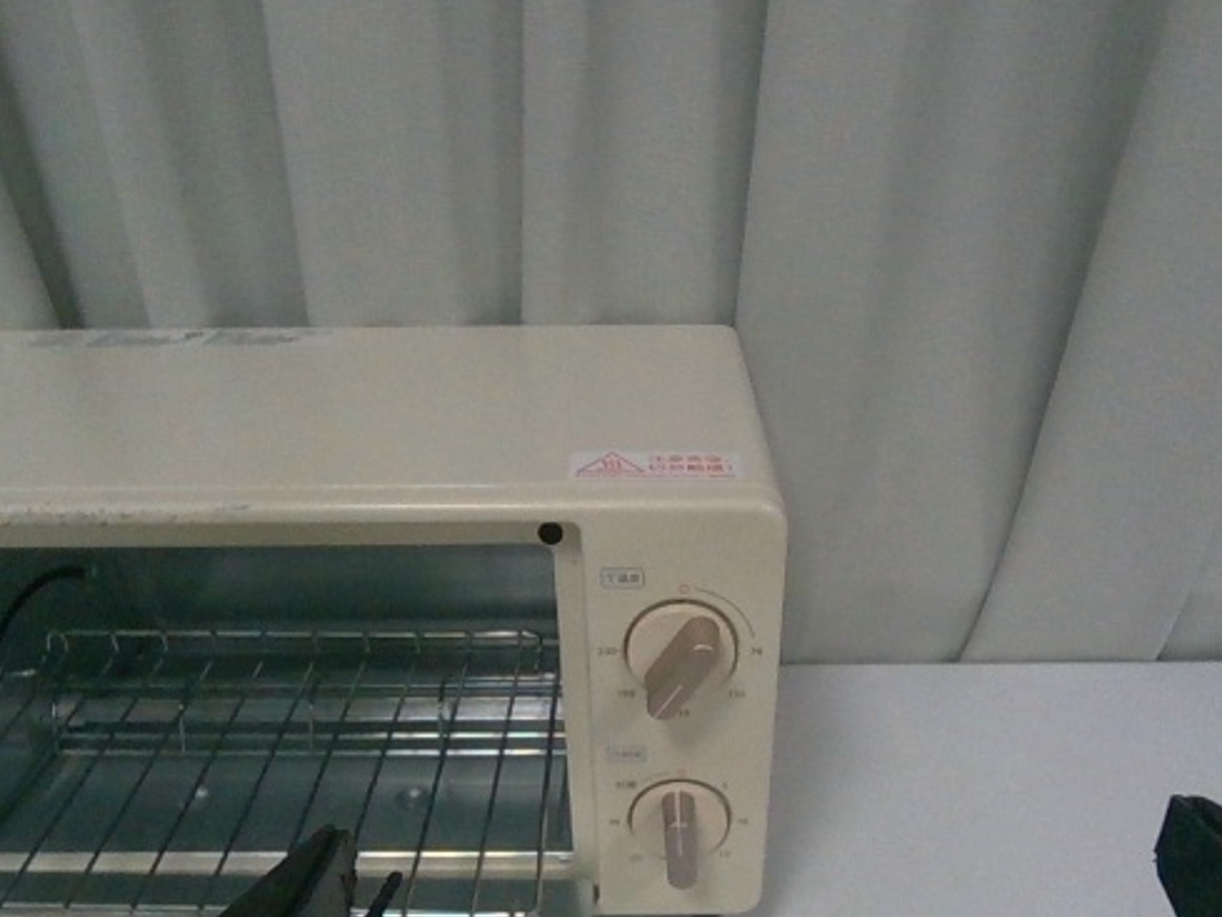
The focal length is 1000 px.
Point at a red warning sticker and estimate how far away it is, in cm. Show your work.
Location: (591, 465)
Edges: (571, 464), (738, 464)
Span in pixels = 738 - 571 = 167 px
Physical span ≈ 5.4 cm
Depth = focal length × physical span / span in pixels = 1000 × 5.4 / 167 = 32.3 cm
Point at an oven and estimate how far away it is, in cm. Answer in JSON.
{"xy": [196, 598], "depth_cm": 50.2}
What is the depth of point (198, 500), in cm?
30.0
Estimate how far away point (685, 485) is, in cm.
30.7
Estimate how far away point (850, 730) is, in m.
0.533
